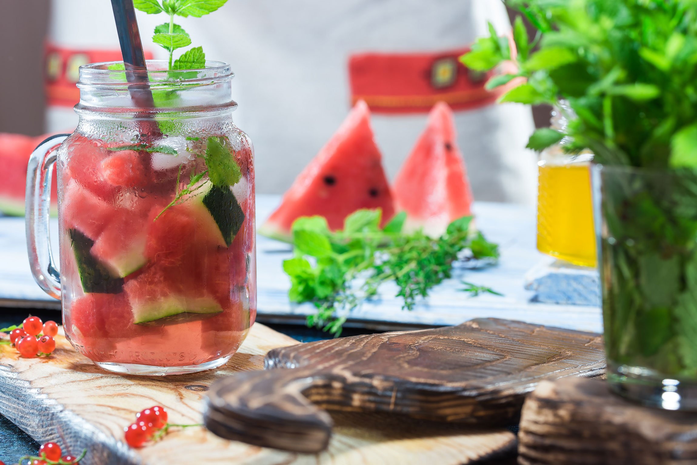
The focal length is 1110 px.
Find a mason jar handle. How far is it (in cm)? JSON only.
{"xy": [41, 215], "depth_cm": 49.6}
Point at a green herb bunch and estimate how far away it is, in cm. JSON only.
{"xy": [373, 261], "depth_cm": 64.2}
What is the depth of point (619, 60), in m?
0.369
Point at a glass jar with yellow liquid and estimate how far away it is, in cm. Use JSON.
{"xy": [565, 202], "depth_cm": 59.6}
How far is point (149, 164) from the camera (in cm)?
44.9
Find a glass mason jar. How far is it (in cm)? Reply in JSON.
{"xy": [149, 220], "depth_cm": 44.9}
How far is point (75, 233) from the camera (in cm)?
45.9
